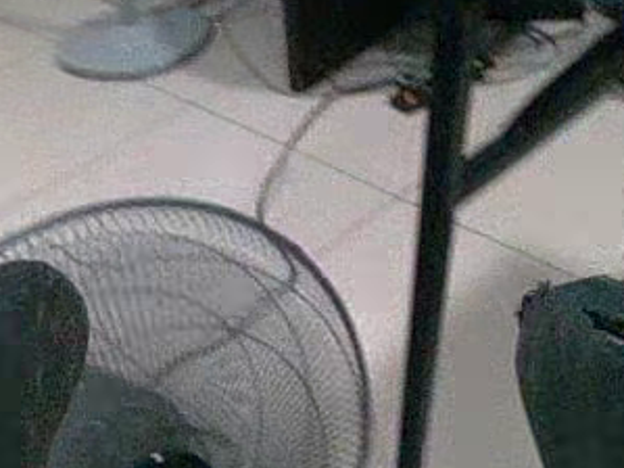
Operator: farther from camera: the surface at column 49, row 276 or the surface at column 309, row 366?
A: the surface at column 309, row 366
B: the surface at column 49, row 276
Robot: A
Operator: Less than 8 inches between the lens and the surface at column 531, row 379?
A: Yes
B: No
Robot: A
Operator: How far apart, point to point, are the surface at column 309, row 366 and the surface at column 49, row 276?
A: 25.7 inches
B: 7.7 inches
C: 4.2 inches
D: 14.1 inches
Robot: A
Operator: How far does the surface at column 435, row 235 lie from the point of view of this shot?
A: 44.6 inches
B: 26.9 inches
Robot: B
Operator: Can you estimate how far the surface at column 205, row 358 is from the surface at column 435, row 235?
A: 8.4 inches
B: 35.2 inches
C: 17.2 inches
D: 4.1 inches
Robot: A
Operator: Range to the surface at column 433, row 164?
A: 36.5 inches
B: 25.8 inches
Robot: B
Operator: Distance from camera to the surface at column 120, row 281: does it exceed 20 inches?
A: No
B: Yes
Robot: B
